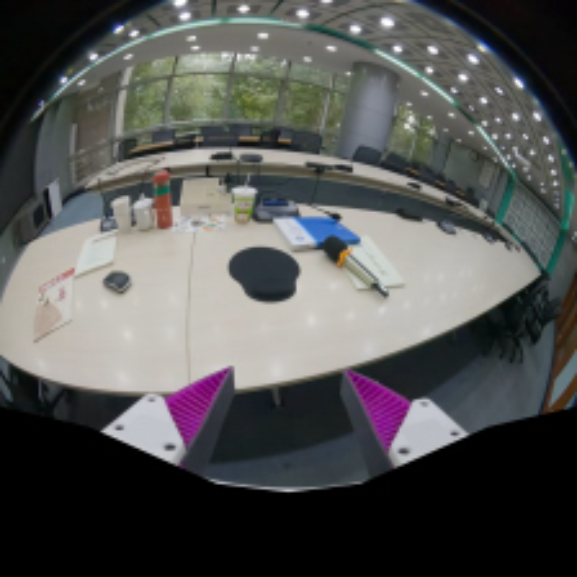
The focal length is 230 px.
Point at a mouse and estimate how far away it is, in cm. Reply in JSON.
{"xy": [117, 282], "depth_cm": 48.8}
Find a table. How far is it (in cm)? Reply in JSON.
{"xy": [181, 323], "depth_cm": 46.8}
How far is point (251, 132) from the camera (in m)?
3.915
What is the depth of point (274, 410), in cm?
103.9
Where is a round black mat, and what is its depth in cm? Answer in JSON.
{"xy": [264, 271], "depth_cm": 64.0}
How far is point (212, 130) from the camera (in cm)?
342.4
